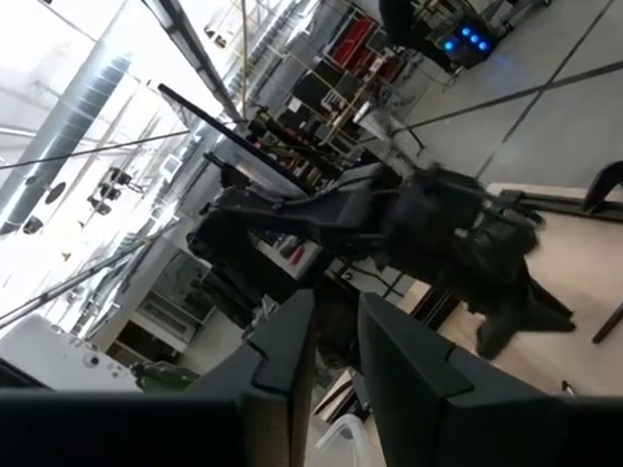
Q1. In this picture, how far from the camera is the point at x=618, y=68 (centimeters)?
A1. about 236.8cm

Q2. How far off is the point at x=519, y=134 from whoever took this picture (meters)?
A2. about 2.871m

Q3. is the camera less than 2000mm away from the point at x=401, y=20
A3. no

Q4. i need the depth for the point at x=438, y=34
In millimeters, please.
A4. about 4649mm

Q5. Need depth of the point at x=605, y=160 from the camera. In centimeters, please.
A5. about 198.0cm

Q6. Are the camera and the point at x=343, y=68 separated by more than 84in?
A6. yes

